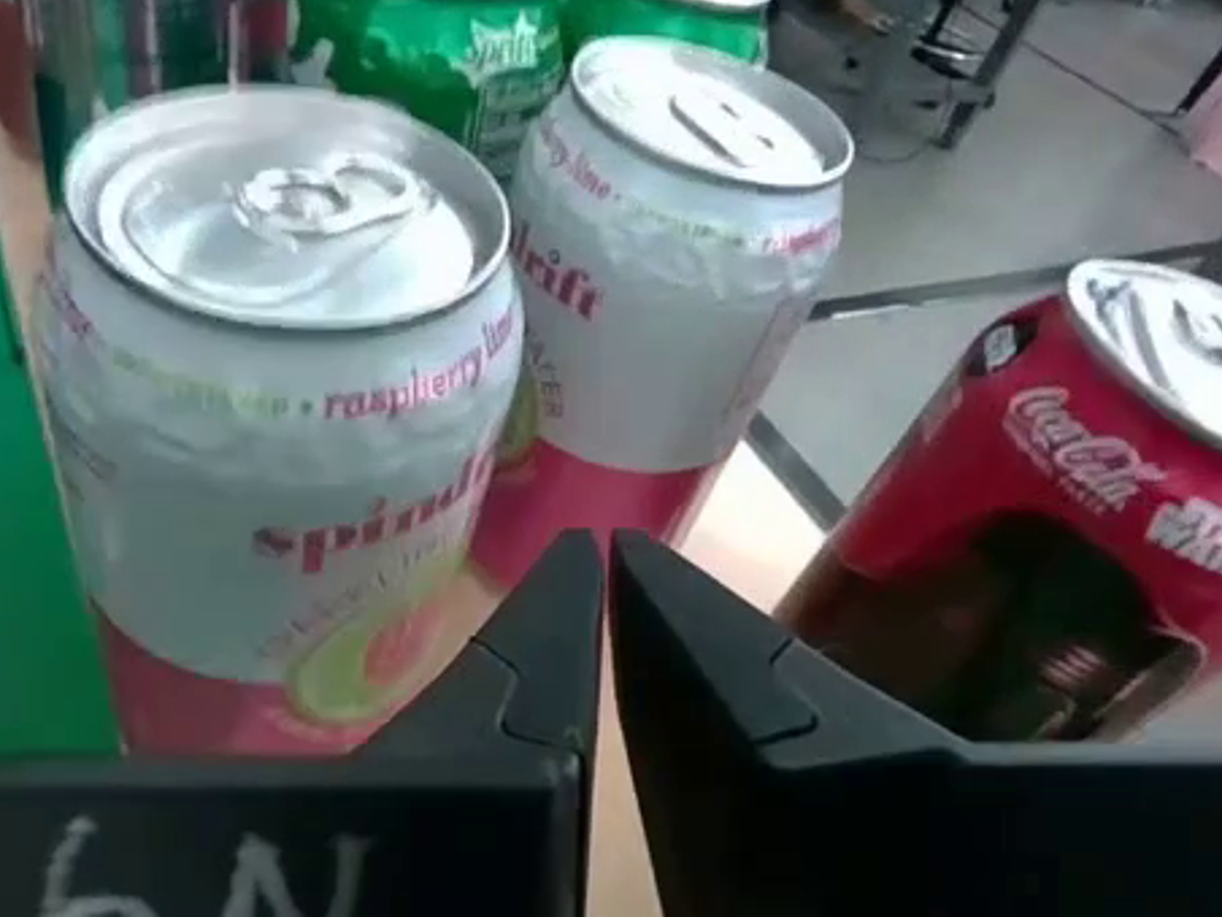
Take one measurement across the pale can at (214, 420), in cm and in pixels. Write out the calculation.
Physical size ≈ 5.5 cm
Edges: (50, 420), (501, 420)
Size in the image = 501 − 50 = 451 px
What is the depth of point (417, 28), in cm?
18.2
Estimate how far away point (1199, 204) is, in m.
3.411
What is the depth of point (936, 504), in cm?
15.4
